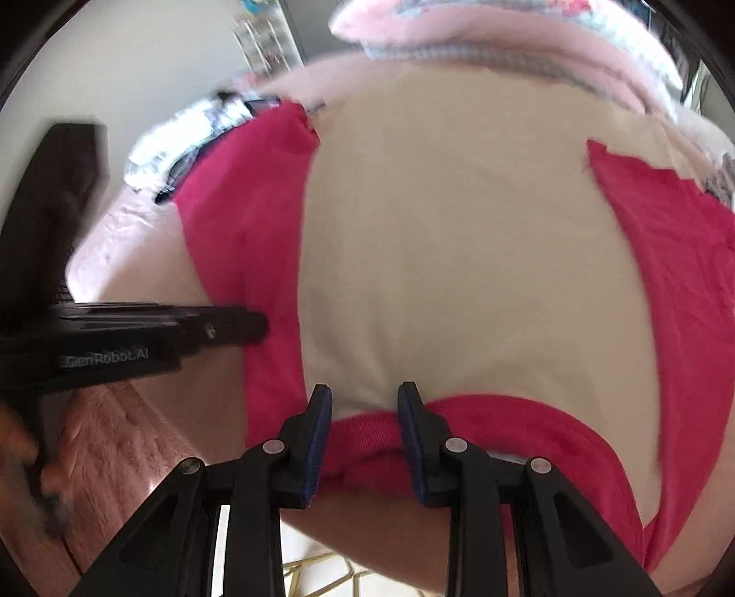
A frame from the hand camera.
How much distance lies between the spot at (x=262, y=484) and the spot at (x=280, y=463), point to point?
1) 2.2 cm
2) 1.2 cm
2) 1.2 cm
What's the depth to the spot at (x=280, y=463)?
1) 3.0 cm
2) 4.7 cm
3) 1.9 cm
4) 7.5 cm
4) 7.5 cm
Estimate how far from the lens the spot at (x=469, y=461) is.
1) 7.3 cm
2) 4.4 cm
1) 7.3 cm
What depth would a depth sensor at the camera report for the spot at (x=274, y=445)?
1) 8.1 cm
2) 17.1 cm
1) 8.1 cm
